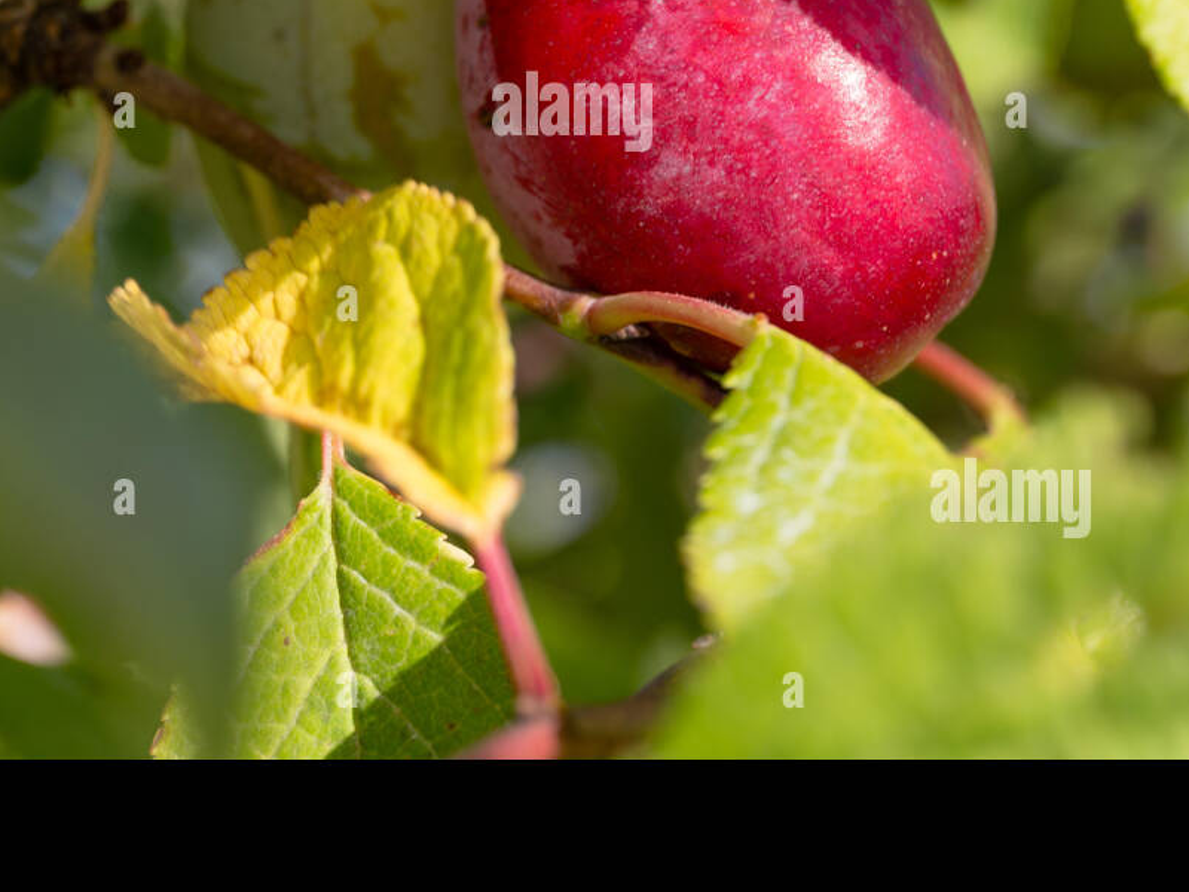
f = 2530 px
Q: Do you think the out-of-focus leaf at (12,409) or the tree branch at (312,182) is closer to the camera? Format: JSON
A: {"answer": "out-of-focus leaf"}
